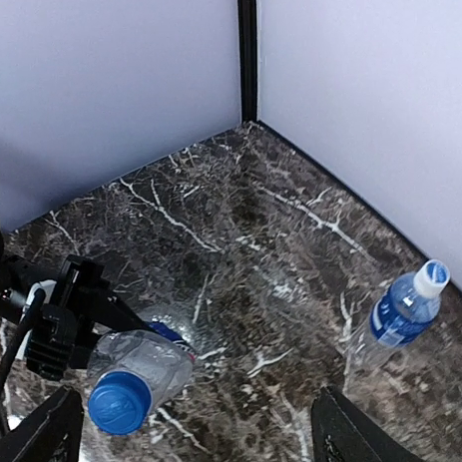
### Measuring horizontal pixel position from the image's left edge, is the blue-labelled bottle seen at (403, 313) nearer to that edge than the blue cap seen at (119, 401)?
no

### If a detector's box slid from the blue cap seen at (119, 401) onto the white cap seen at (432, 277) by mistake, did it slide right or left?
right

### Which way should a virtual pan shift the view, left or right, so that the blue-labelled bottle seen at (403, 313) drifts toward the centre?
right

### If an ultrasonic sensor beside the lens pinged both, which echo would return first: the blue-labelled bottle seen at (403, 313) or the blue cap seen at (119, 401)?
the blue cap

